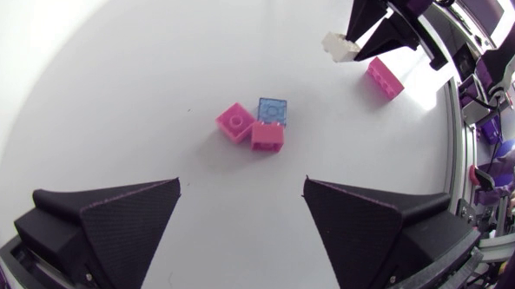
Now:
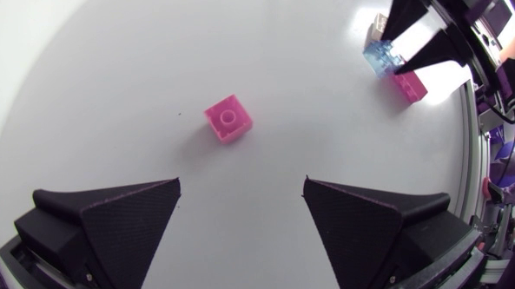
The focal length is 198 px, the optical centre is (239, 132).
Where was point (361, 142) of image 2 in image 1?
[342, 132]
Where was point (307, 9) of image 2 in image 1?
[297, 21]
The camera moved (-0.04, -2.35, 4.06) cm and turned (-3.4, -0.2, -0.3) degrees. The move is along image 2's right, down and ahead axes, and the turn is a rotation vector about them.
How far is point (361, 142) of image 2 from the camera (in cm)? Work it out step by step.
Match in image 1: (342, 132)
Lens distortion: too large to triangulate
Depth ≈ 17.8 cm
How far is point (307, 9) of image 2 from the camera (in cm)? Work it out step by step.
Match in image 1: (297, 21)
Lens distortion: too large to triangulate
Depth ≈ 24.1 cm
